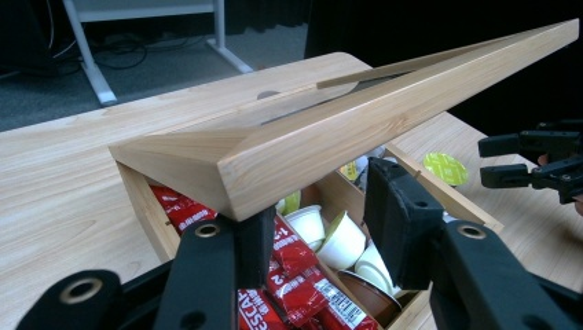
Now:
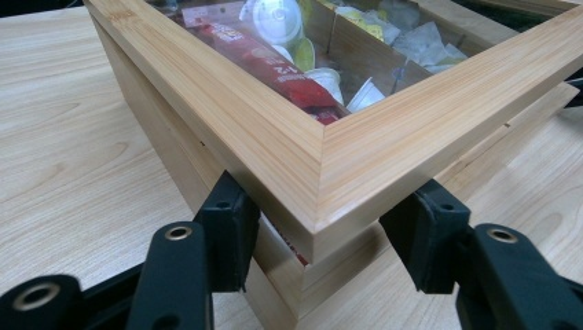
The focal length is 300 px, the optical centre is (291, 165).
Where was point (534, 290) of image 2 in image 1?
on the gripper
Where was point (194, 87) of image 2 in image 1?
hidden
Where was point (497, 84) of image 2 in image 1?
hidden
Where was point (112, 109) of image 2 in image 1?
[125, 225]
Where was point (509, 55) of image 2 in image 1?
hidden
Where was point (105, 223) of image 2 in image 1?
out of view
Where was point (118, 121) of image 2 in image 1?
[132, 239]
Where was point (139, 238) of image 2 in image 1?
out of view
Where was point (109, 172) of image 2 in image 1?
hidden
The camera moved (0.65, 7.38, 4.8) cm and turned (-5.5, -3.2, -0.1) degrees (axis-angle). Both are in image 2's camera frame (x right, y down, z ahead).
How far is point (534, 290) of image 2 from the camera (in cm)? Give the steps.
Match in image 1: it moves with the camera, so can't triangulate
Depth by eye ≈ 5.1 cm
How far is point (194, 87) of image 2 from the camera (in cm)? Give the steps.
Match in image 1: hidden, so can't triangulate
Depth by eye ≈ 8.8 cm
